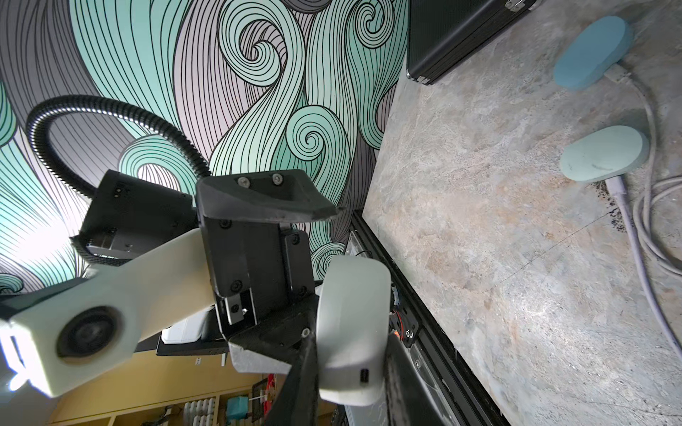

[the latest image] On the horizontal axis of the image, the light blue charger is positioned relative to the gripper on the right.
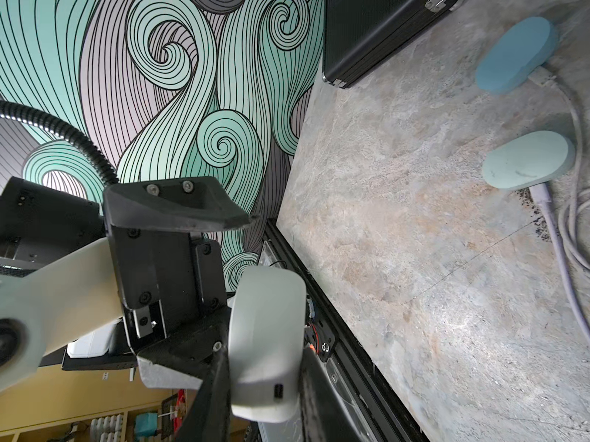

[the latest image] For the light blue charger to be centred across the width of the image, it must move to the left.
